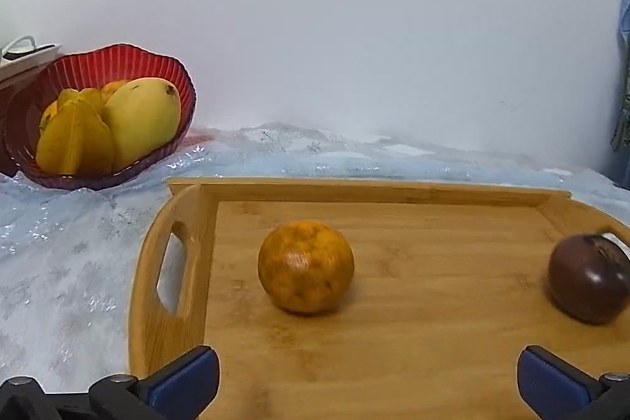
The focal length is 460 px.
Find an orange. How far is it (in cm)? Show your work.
Position in the image: (305, 266)
Endpoints: (257, 268), (354, 268)
Size in pixels = 354 − 257 = 97 px
Real size ≈ 5.2 cm
Distance from the camera = focal length × real size / size in pixels = 460 × 5.2 / 97 = 24.7 cm
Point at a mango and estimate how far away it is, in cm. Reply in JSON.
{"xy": [142, 119], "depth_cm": 37.7}
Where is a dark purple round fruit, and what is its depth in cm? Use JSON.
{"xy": [591, 277], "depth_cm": 26.8}
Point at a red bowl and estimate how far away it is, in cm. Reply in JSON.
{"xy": [126, 60], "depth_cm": 47.0}
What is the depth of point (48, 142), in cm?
32.8
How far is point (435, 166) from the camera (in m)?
0.514
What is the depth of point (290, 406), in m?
0.203
